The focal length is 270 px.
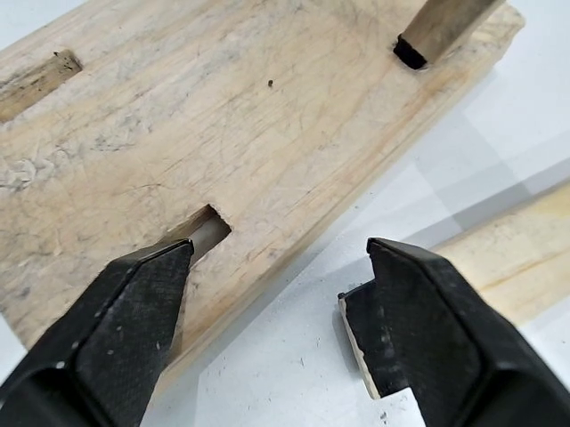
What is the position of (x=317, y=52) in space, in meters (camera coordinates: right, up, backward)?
(0.016, 0.080, -0.123)

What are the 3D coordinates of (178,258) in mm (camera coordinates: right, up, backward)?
(-34, -9, -87)

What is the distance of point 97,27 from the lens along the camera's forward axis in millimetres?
123

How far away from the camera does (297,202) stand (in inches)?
3.97

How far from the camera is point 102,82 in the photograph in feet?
0.38

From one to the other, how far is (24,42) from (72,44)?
0.02 m

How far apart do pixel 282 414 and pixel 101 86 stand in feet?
0.50

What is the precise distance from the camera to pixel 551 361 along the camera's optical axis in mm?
108

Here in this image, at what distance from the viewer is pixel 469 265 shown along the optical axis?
3.91 inches

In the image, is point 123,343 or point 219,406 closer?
point 123,343

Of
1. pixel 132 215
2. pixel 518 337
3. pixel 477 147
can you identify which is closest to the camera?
pixel 518 337

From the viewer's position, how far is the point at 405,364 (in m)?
0.08

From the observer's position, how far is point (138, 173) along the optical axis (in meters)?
0.10

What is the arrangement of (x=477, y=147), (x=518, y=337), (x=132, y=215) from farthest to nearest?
(x=477, y=147) > (x=132, y=215) > (x=518, y=337)

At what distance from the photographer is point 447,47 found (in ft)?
0.36

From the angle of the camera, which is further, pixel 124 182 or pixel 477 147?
pixel 477 147

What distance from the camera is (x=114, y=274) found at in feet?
0.21

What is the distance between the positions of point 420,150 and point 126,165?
0.13 m

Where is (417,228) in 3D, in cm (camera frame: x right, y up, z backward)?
(6.1, 0.1, -12.3)

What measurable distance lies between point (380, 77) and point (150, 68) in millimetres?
101

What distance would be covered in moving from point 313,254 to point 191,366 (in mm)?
66

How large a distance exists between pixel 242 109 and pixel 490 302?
119mm
